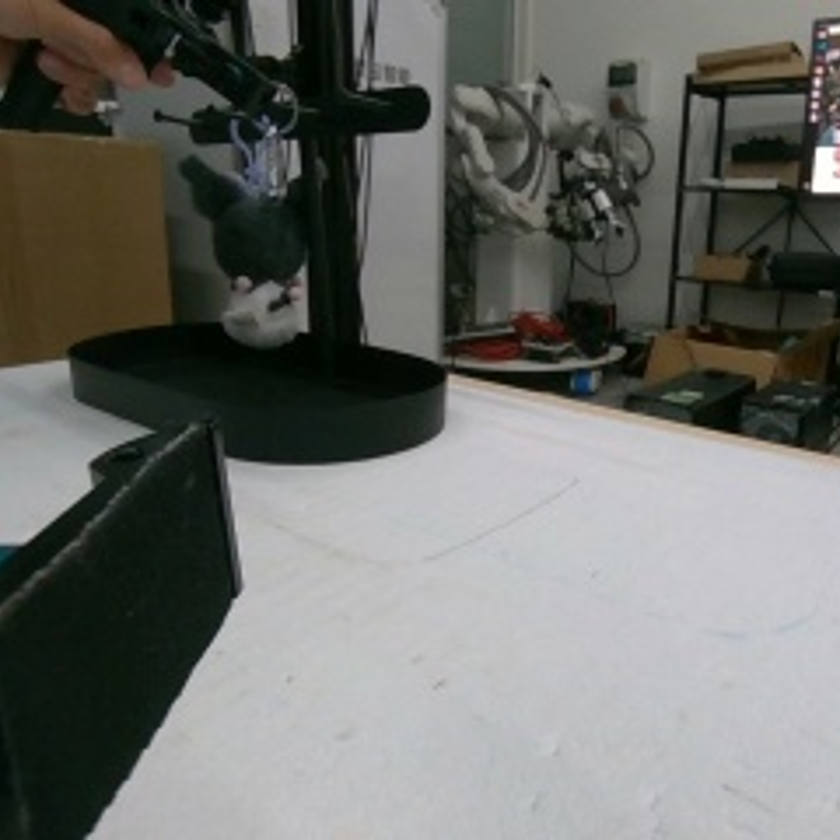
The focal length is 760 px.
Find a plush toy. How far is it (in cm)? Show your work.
Position in the image: (260, 246)
Edges: (240, 181), (284, 340)
Span in the image = √((284 - 240)² + (340 - 181)²) = 165 px
Actual span ≈ 10.9 cm
Depth = focal length · actual span / span in the image = 760 · 10.9 / 165 = 50.2 cm
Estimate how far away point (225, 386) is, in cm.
54.0
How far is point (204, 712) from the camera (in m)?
0.211
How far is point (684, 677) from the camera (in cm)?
23.2
